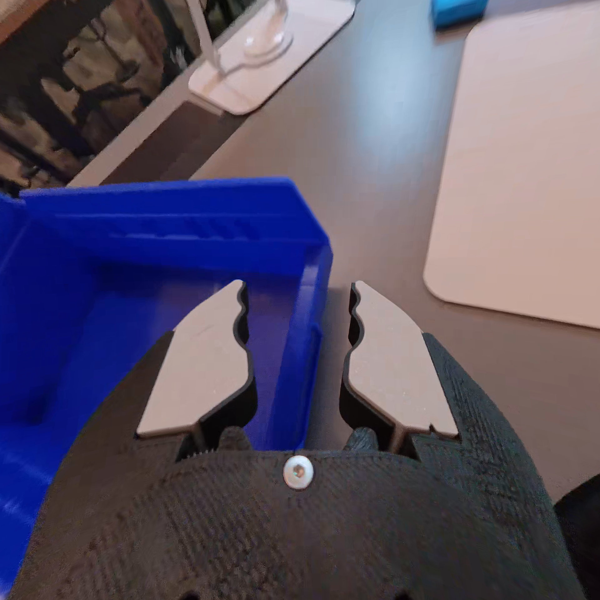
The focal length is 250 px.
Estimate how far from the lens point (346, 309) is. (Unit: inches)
8.3 inches, roughly.
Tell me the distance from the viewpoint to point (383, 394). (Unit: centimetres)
7.0 centimetres, roughly.
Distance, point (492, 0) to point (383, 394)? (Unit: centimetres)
It comes to 45.6 centimetres.
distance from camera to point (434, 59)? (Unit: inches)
It's about 10.8 inches away.
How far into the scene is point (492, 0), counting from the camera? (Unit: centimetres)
Point (492, 0) sits about 27.9 centimetres away.
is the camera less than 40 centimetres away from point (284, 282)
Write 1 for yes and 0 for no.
1
